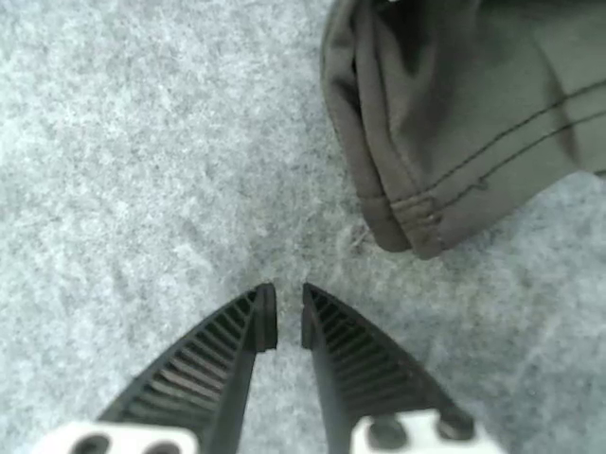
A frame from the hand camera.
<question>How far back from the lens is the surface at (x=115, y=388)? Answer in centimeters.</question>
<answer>13.2 centimeters</answer>
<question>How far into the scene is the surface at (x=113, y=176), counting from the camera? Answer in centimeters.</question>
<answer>12.8 centimeters</answer>
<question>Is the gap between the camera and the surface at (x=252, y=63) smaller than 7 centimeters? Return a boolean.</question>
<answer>False</answer>
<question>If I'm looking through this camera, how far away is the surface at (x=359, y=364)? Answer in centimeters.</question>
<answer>9.0 centimeters</answer>
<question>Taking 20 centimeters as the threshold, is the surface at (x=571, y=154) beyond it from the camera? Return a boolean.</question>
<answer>False</answer>
